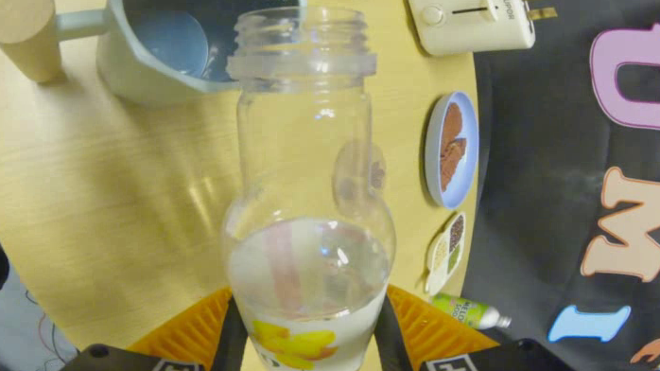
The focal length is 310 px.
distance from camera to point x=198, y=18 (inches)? 6.6 in
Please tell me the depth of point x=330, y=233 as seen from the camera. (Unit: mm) 89 mm
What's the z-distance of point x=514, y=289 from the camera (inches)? 28.6 in
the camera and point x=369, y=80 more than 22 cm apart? yes
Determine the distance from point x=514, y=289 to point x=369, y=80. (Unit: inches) 31.2 in
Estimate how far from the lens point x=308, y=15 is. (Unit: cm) 6.8 cm
